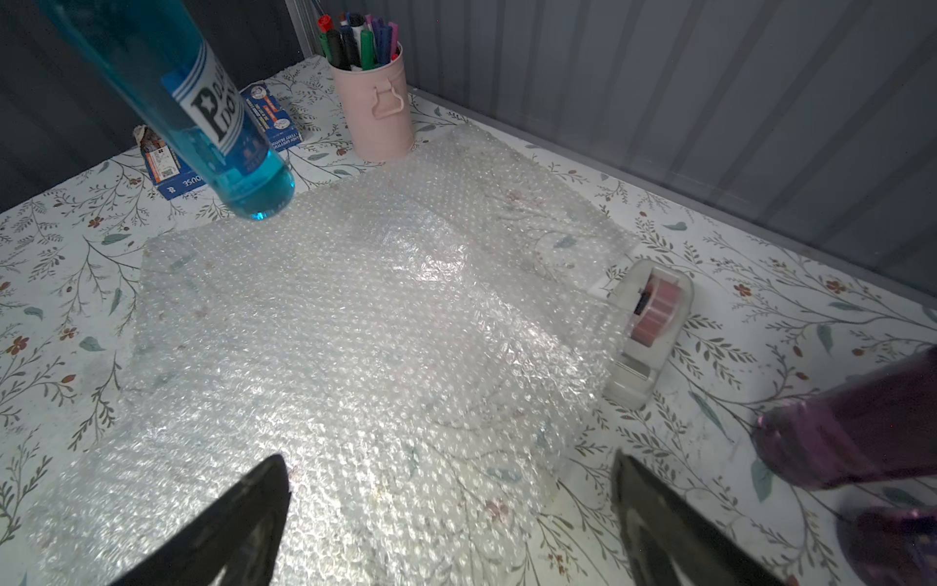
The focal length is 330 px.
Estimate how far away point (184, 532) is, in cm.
6.8
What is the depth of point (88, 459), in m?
0.27
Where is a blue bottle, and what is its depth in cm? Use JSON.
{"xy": [141, 39], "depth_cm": 15.0}
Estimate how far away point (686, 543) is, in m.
0.07
